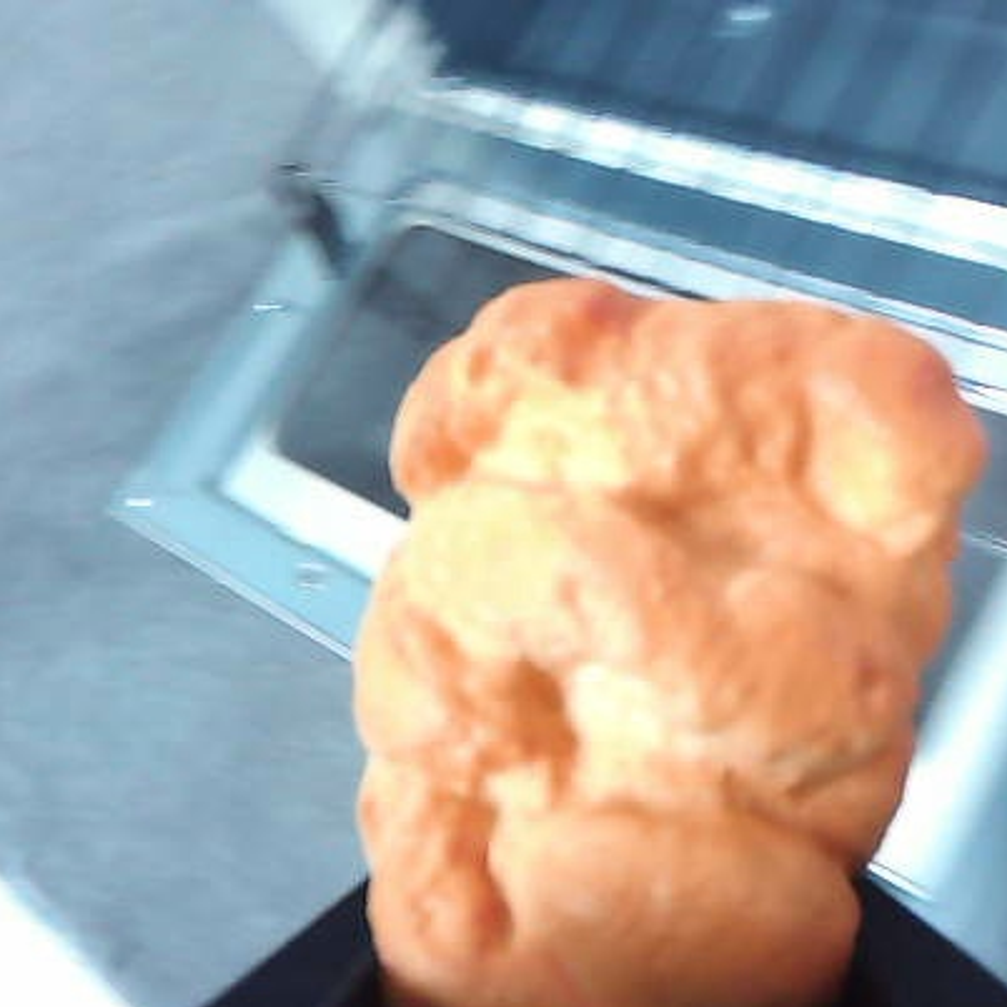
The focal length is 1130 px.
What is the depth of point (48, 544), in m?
0.426
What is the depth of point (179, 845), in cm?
35.5
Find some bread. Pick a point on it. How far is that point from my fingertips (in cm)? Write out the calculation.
Where the fingertips would meet: pixel (619, 868), depth ≈ 12.3 cm
Bread: pixel (655, 619), depth ≈ 8.3 cm
Forward = object depth - fingertip depth = 8.3 - 12.3 = -4.0 cm
Right of the fingertips ≈ 0.2 cm
Down from the fingertips ≈ -2.8 cm
Straight-line distance = √(forward² + right² + down²) = √((-4.0)² + 0.2² + (-2.8)²) = 4.9 cm
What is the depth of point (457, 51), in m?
0.351
